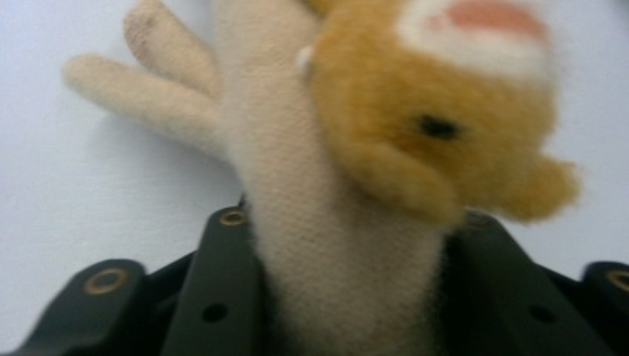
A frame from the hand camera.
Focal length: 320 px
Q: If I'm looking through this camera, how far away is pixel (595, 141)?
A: 12.4 centimeters
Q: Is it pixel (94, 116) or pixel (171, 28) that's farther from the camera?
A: pixel (94, 116)
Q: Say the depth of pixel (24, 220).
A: 11.0 centimeters
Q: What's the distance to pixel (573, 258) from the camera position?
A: 11.5 centimeters
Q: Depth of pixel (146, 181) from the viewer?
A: 11.4 centimeters
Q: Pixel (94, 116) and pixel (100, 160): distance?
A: 1.7 centimeters
